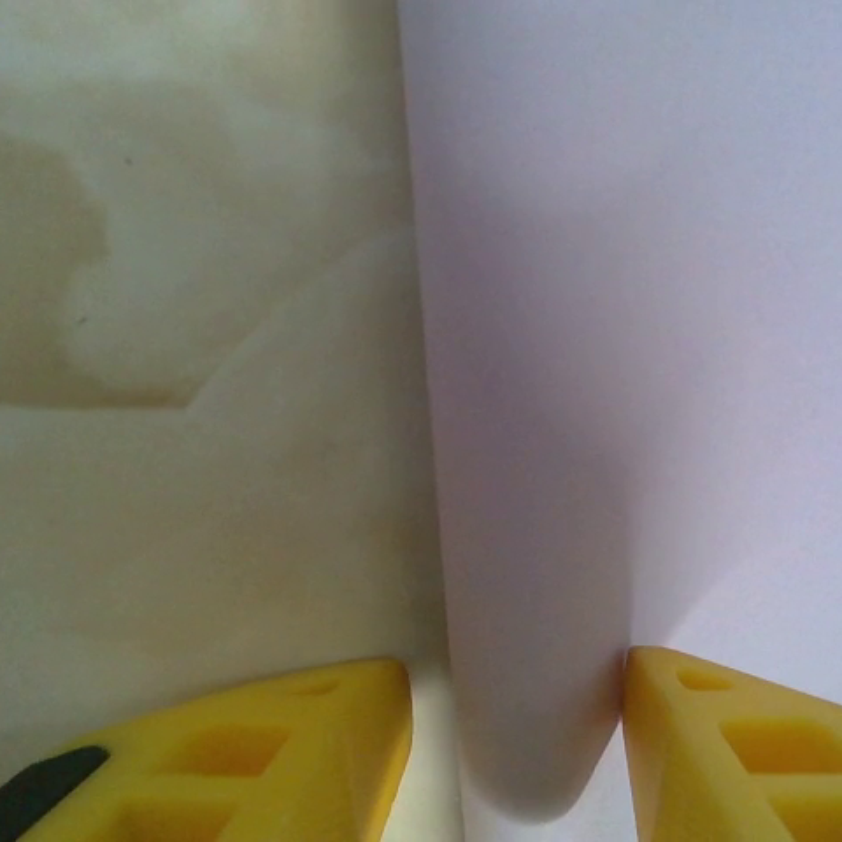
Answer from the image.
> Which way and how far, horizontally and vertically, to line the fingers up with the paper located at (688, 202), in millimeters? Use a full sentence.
The sideways and vertical offset from the gripper's axis to the paper located at (688, 202) is 22 millimeters to the right and 60 millimeters up.
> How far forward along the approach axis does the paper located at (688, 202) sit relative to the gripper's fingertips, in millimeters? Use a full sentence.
The approach depth from the fingertips to the paper located at (688, 202) is about 19 millimeters.
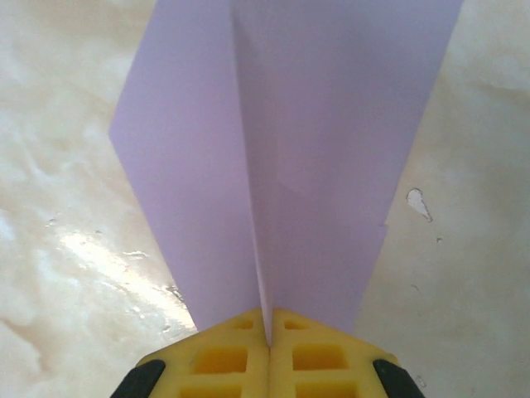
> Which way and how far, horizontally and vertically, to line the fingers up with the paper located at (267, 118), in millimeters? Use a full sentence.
The sideways and vertical offset from the gripper's axis to the paper is 0 millimeters to the right and 50 millimeters up.
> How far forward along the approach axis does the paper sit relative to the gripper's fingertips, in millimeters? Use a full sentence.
The approach depth from the fingertips to the paper is about 42 millimeters.
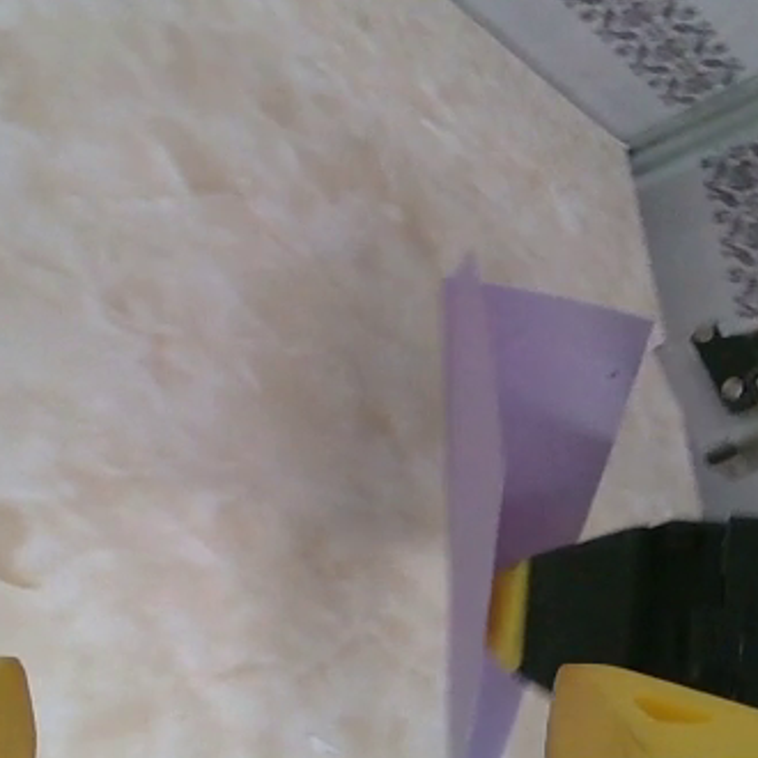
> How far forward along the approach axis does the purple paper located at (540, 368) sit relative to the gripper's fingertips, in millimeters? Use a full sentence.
The approach depth from the fingertips to the purple paper located at (540, 368) is about 203 millimeters.
